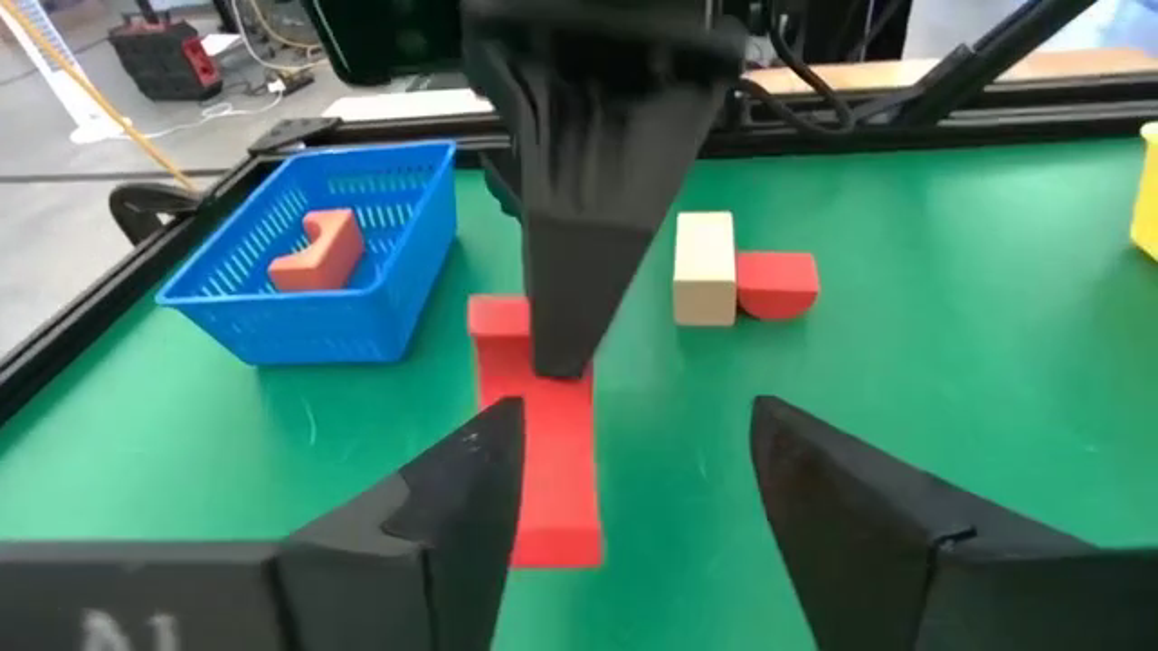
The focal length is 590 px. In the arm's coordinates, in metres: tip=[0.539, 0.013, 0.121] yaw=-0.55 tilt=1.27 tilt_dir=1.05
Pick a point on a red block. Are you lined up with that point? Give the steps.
Red block: pixel (322, 252)
Where the gripper would land, going straight down: below the picture
Gap right in the picture ≈ -0.162 m
Gap up in the picture ≈ 0.207 m
Picture right, in the arm's axes = (cos(yaw), sin(yaw)) = (cos(-0.55), sin(-0.55)) = (0.853, -0.523)
Picture up, in the arm's axes = (-sin(yaw), cos(yaw)) = (0.523, 0.853)
Move = gap right × picture right + gap up × picture up = -0.162 × (0.853, -0.523) + 0.207 × (0.523, 0.853) = (-0.030, 0.261) m
Target = tip + move = (0.539, 0.013) + (-0.030, 0.261) = (0.509, 0.274) m
Length of the move = √((-0.030)² + 0.261²) = 0.263 m
Lined up (within 0.02 m)? 0.263 ≥ 0.02, so no
